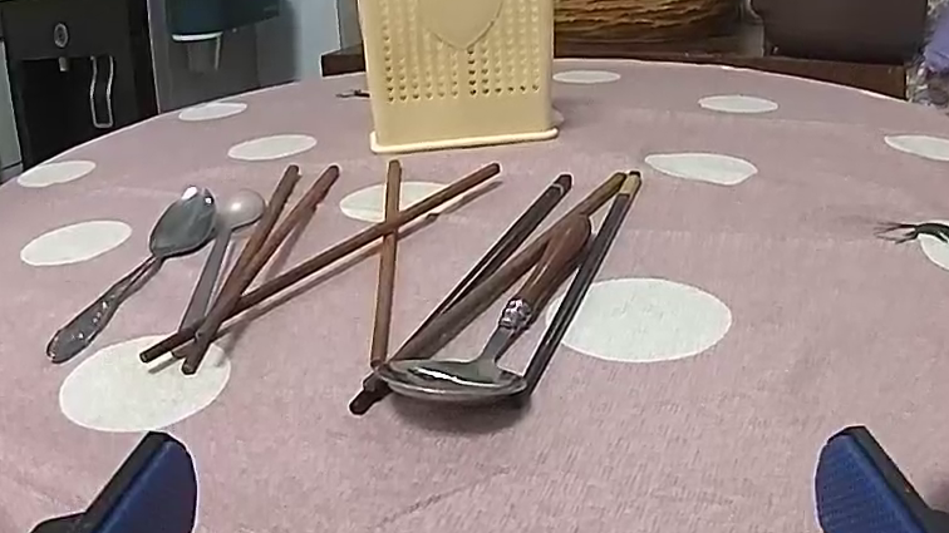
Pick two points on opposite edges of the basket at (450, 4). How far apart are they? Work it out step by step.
True size ≈ 12.8 cm
Edges: (363, 44), (551, 28)
Size in pixels = sqrt((551 - 363)^2 + (44 - 28)^2) = 189 px
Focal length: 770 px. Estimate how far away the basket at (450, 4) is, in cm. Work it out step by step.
Distance from the camera = focal length * true size / size in pixels = 770 * 12.8 / 189 = 52.1 cm
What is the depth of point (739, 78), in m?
0.749
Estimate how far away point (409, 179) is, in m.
0.470
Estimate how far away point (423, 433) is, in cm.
22.8
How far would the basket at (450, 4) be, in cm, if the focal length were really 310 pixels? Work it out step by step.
Distance from the camera = focal length * true size / size in pixels = 310 * 12.8 / 189 = 21.0 cm
